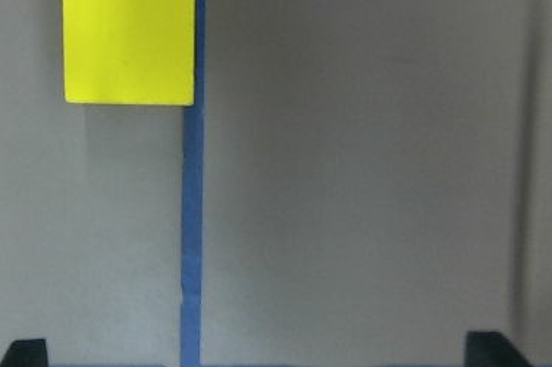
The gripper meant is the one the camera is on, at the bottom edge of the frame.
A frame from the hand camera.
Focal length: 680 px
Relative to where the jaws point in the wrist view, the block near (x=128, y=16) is 80 mm up.
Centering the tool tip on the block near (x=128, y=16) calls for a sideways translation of 40 mm to the left.
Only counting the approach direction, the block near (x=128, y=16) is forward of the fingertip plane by 106 mm.
